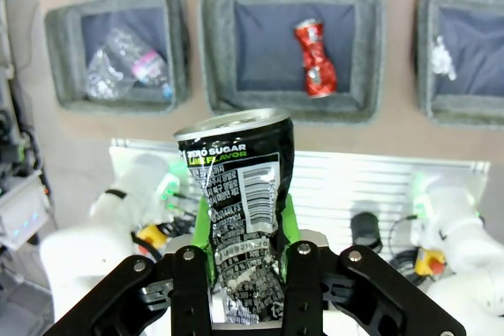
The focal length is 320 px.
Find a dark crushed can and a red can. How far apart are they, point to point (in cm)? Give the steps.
Dark crushed can: pixel (238, 154), depth ≈ 11.7 cm
Red can: pixel (321, 77), depth ≈ 51.3 cm
Offset in the image plane ≈ 17.0 cm
Depth offset = 51.3 - 11.7 = 39.6 cm
Total distance = √(offset in the image plane² + depth offset²) = √(17.0² + 39.6²) = 43.1 cm
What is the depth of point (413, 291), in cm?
8.0
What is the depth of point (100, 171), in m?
1.99
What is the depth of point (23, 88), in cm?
191.8
